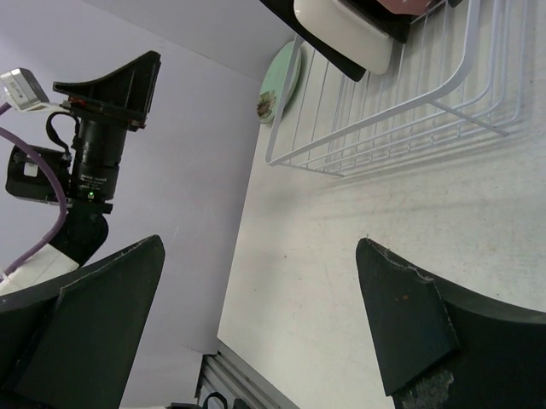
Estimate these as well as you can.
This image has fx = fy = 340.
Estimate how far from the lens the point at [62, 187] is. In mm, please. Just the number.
421
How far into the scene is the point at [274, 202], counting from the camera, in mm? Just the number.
696
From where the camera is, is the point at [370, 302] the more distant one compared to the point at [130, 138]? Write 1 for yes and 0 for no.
0
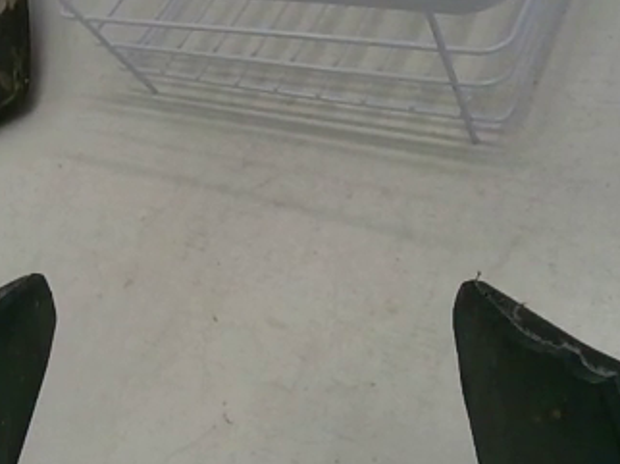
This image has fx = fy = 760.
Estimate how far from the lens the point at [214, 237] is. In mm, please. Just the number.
437
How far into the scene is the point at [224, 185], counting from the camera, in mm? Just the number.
457
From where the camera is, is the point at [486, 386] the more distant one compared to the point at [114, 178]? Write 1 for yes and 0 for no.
0
